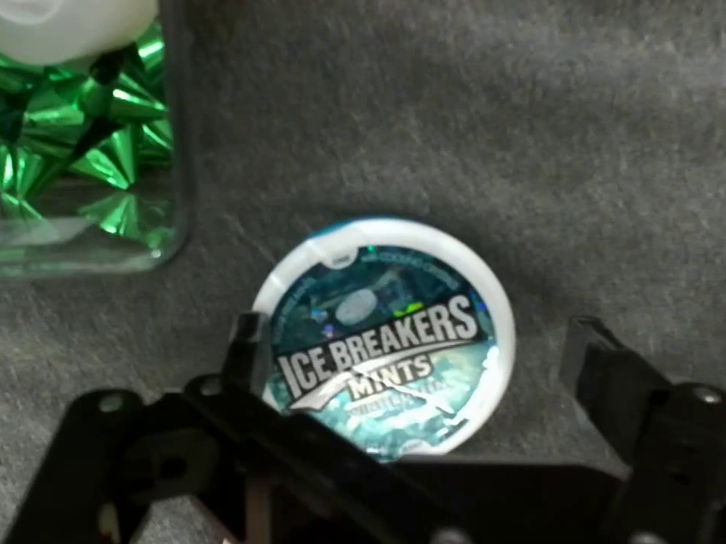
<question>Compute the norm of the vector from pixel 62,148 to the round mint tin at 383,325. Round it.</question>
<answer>4 in</answer>
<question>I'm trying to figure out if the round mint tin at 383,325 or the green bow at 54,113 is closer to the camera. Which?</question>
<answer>the green bow</answer>
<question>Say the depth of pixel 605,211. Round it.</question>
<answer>7 in</answer>
